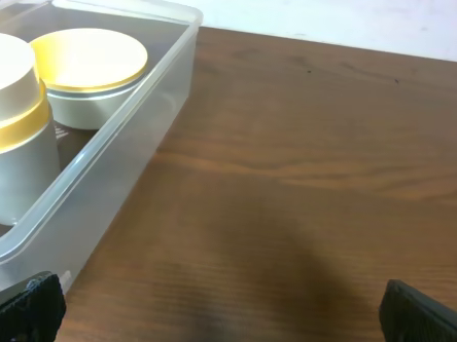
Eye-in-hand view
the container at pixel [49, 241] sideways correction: 8.9 cm to the left
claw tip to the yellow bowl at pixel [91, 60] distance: 33.7 cm
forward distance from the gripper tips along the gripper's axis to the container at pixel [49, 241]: 7.4 cm
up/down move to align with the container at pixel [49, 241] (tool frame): 3.0 cm down
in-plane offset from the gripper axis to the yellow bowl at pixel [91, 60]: 13.7 cm to the left and 4.3 cm up
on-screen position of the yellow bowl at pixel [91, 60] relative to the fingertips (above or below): above
